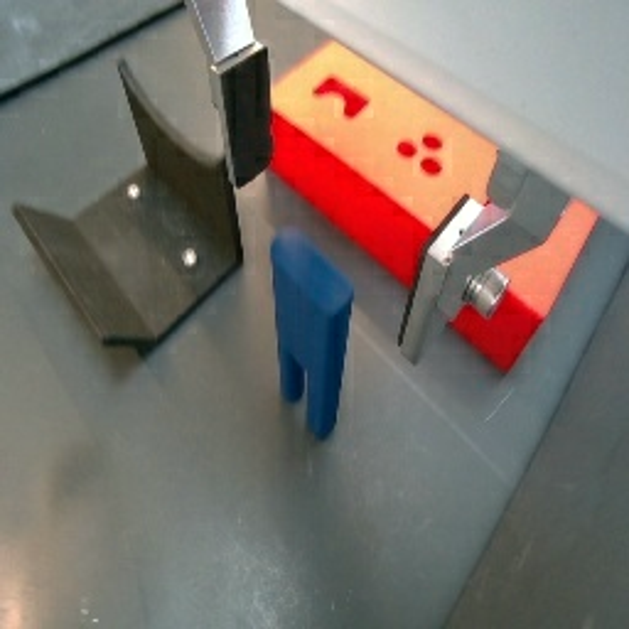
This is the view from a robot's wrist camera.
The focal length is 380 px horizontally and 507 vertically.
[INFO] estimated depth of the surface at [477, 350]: 25.6 centimeters
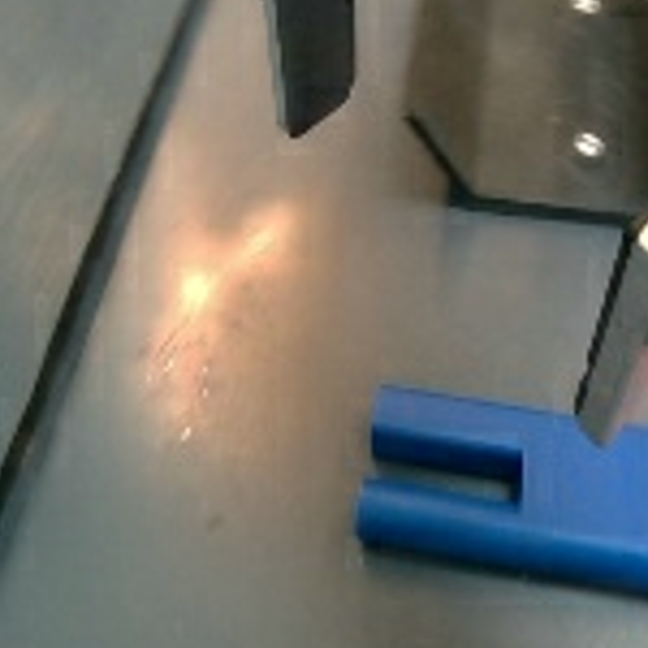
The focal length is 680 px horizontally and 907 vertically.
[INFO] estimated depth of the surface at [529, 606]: 20.0 centimeters
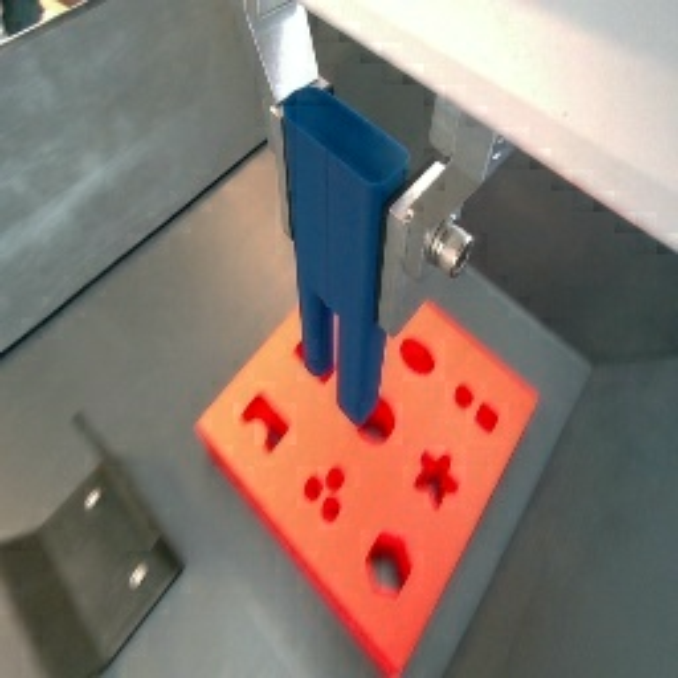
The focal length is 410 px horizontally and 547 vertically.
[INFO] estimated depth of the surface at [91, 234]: 50.0 centimeters
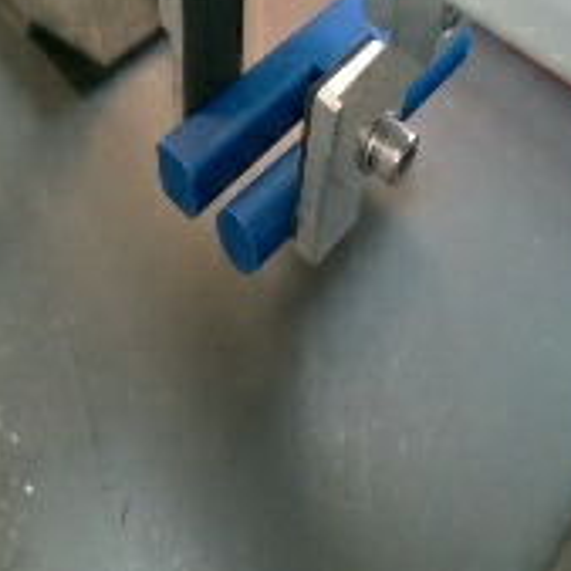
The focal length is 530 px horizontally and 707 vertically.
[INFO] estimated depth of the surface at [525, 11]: 6.3 centimeters
